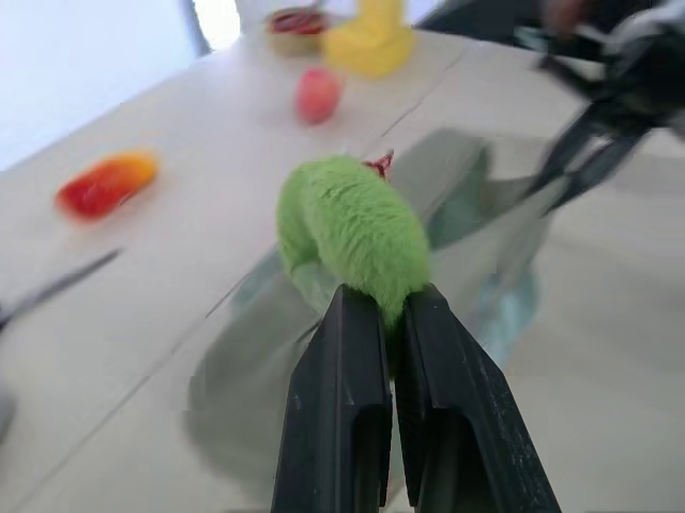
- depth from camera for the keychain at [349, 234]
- Approximately 8.2 centimetres.
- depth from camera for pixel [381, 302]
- Approximately 7.9 centimetres.
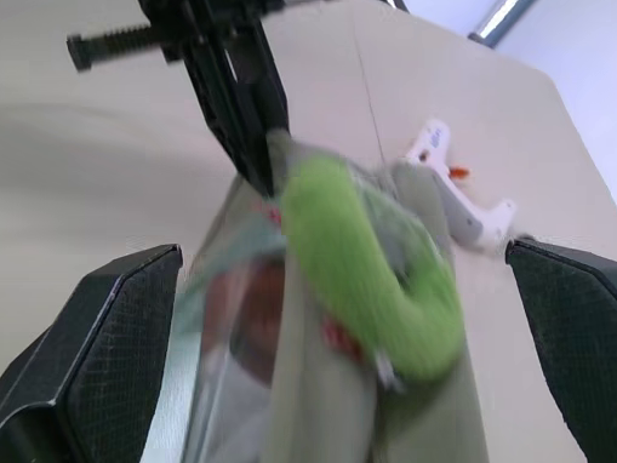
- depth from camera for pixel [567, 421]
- Approximately 8.1 centimetres.
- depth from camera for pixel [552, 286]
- Approximately 8.7 centimetres.
